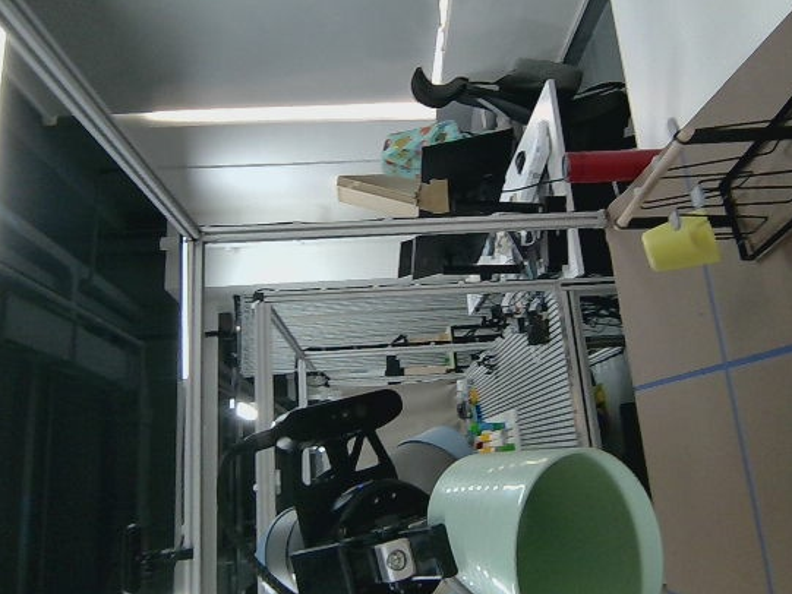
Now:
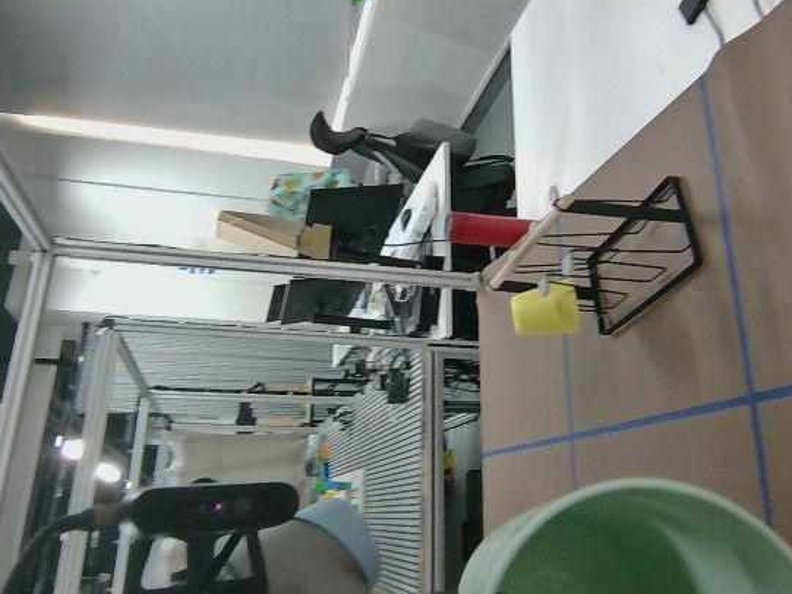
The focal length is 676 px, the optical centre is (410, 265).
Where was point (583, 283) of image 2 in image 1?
[717, 211]
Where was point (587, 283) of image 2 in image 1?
[722, 211]
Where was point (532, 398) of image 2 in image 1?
[675, 330]
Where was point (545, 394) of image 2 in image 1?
[689, 325]
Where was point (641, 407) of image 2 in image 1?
out of view
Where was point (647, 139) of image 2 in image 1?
[772, 52]
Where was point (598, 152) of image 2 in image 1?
[718, 68]
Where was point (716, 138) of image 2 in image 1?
out of view
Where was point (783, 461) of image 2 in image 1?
out of view
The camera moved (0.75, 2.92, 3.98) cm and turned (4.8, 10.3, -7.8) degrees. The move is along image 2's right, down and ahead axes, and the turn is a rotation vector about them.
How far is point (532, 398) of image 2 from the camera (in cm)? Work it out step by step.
In image 1: (675, 330)
Lens distortion: small
Corrected for the turn = (675, 330) rotated by (-4.8, -10.3, 7.8) degrees = (531, 409)
Parallax in y = 409 - 398 = 11 px
Pixels from centre = 409 - 265 = 144 px
Depth = (focal length * move down - pixels from centre * move ahead) / parallax = (676 * 2.92 - 144 * 3.98) / 11 = (1973.92 - 573.12) / 11 = 1400.8 / 11 = 127.3 cm
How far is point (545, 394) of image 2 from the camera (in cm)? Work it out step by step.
In image 1: (689, 325)
Lens distortion: small
Corrected for the turn = (689, 325) rotated by (-4.8, -10.3, 7.8) degrees = (544, 406)
Parallax in y = 406 - 394 = 12 px
Pixels from centre = 406 - 265 = 141 px
Depth = (focal length * move down - pixels from centre * move ahead) / parallax = (676 * 2.92 - 141 * 3.98) / 12 = (1973.92 - 561.18) / 12 = 1412.74 / 12 = 117.7 cm
